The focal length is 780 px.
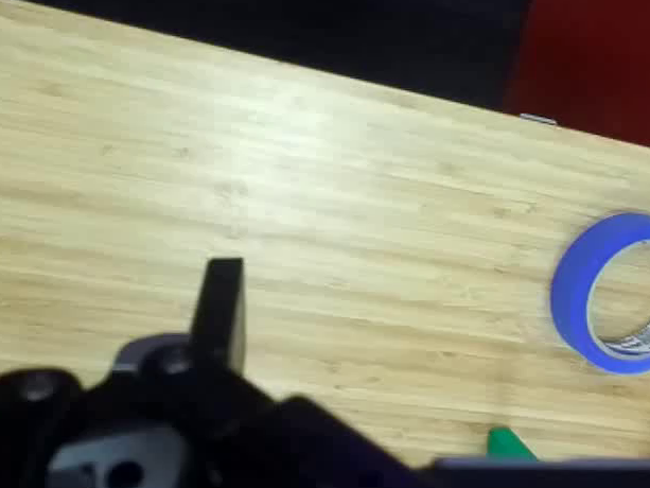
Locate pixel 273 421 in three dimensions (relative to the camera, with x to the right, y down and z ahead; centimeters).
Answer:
(-0.6, 2.1, 9.6)

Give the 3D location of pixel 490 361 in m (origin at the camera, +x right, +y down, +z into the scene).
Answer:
(0.110, 0.077, 0.523)

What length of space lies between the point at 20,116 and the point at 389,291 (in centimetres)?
23.8

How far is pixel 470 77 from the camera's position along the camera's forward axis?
4.472 feet

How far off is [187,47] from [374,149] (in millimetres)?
124

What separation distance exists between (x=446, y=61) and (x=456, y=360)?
922mm

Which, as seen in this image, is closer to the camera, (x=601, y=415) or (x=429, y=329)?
(x=429, y=329)

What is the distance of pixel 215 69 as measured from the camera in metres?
0.420

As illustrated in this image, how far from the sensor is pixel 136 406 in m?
0.112

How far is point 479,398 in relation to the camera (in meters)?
0.531

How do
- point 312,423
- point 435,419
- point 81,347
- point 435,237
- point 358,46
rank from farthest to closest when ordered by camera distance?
1. point 358,46
2. point 435,419
3. point 435,237
4. point 81,347
5. point 312,423

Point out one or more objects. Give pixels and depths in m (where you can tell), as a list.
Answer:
- blue masking tape roll (577, 286): 0.496 m
- green block (507, 445)

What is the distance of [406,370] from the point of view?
51.0 centimetres

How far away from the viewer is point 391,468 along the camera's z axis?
89mm

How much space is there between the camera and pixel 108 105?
1.352ft

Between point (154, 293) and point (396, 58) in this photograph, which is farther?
point (396, 58)

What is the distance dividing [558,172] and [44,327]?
0.324 meters

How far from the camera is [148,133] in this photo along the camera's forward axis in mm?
422
